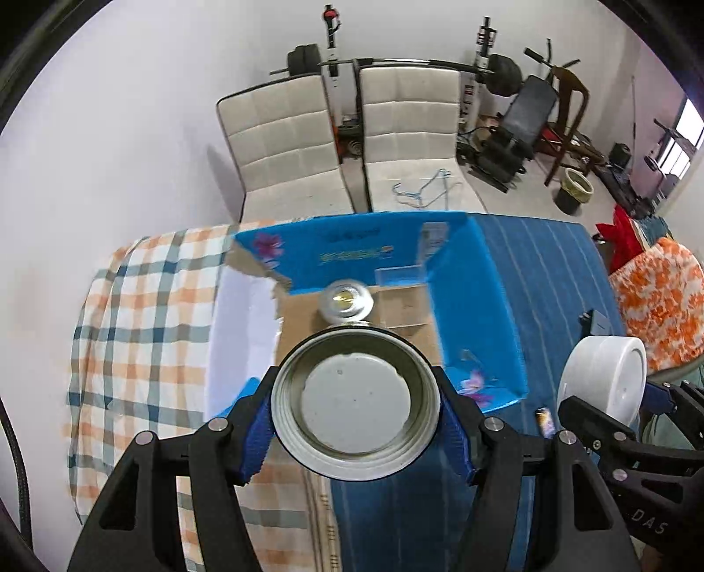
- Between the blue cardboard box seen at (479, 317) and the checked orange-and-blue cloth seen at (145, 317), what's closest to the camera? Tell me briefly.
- The blue cardboard box is in front.
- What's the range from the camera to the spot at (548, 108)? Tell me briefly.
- Around 42 inches.
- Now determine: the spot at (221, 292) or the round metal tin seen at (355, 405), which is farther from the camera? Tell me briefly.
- That's the spot at (221, 292).
